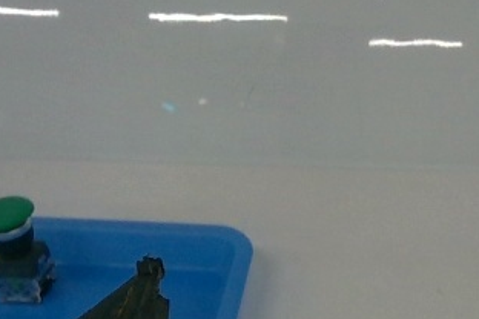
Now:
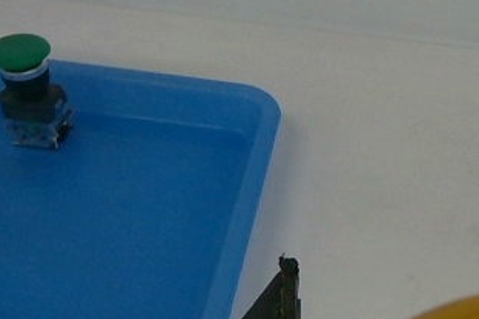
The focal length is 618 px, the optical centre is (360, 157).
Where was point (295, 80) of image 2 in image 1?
[269, 216]
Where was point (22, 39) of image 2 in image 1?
[8, 201]
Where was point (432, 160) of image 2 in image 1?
[402, 282]
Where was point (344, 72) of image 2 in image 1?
[316, 204]
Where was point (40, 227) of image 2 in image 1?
out of view
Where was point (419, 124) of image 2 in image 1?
[389, 248]
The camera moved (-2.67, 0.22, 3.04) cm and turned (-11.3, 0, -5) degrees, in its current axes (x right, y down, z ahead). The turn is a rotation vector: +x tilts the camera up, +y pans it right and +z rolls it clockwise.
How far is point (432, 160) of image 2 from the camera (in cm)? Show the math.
In image 1: (402, 282)
Lens distortion: small
Without the rotation = (402, 282) rotated by (11.3, 0, 5) degrees = (396, 162)
Parallax in x = 396 - 432 = -36 px
Pixels from centre = 396 - 360 = 36 px
Depth = (focal length · move right - pixels from centre · move ahead) / parallax = (618 · (-2.67) - 36 · 3.04) / (-36) = (-1650.06 - 109.44) / (-36) = -1759.5 / (-36) = 48.9 cm
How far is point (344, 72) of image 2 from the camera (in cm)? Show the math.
In image 1: (316, 204)
Lens distortion: small
Without the rotation = (316, 204) rotated by (11.3, 0, 5) degrees = (317, 78)
Parallax in x = 317 - 344 = -27 px
Pixels from centre = 317 - 360 = -43 px
Depth = (focal length · move right - pixels from centre · move ahead) / parallax = (618 · (-2.67) - (-43) · 3.04) / (-27) = (-1650.06 - (-130.72)) / (-27) = -1519.34 / (-27) = 56.3 cm
